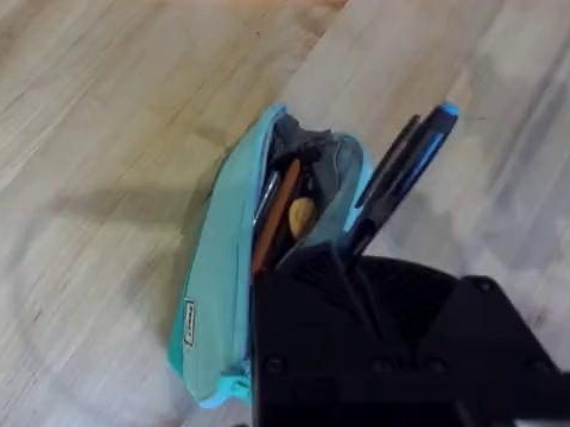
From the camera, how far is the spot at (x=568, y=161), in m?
0.483 metres

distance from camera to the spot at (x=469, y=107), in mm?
460 millimetres

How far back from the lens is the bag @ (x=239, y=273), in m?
0.283 metres

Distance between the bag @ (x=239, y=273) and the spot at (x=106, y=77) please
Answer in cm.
21.8 centimetres

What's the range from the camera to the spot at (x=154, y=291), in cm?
35.5 centimetres

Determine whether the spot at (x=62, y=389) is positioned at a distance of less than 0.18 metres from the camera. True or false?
False

